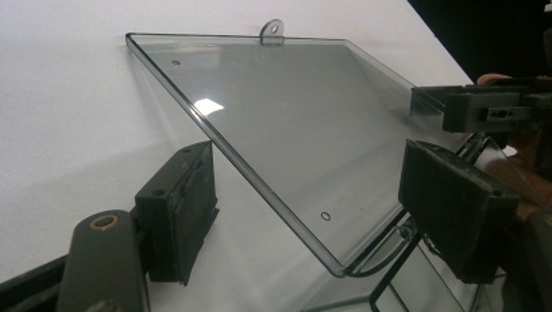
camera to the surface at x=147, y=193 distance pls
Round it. 6 cm.
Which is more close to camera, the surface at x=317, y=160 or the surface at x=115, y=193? The surface at x=115, y=193.
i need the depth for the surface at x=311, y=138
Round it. 16 cm.
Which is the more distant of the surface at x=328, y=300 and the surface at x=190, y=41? The surface at x=190, y=41.
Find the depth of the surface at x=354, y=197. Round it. 15 cm.
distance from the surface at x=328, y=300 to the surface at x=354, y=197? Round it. 5 cm.
